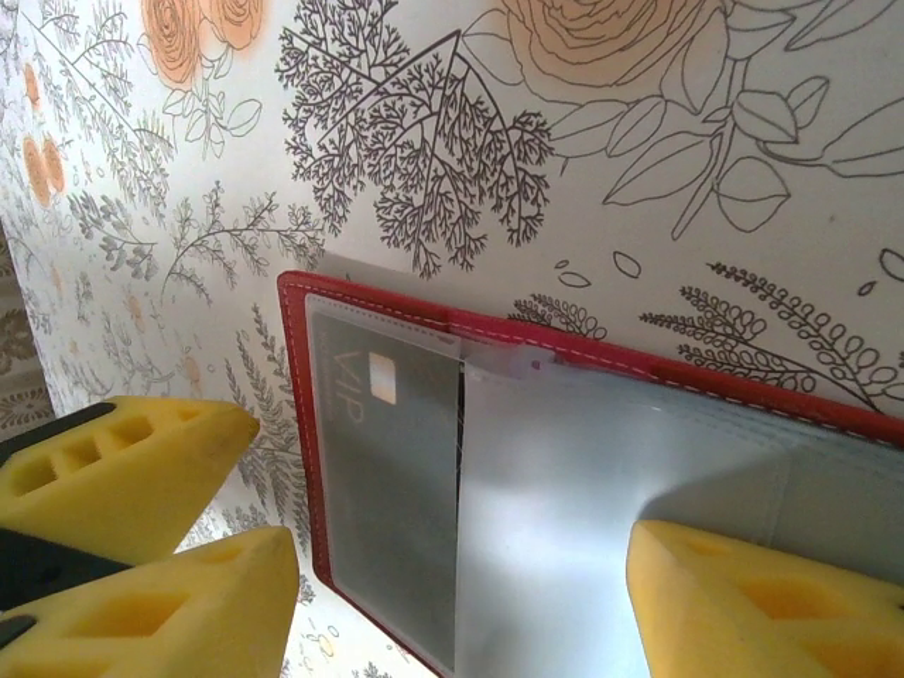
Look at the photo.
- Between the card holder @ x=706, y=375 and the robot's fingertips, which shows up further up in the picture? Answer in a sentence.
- In the picture, the card holder @ x=706, y=375 appears further up.
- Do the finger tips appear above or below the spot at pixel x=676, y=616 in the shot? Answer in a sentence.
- The finger tips appear above the spot at pixel x=676, y=616 in the shot.
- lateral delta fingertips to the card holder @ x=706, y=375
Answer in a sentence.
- To be in line with the card holder @ x=706, y=375, the fingertips should slide 0.036 metres right.
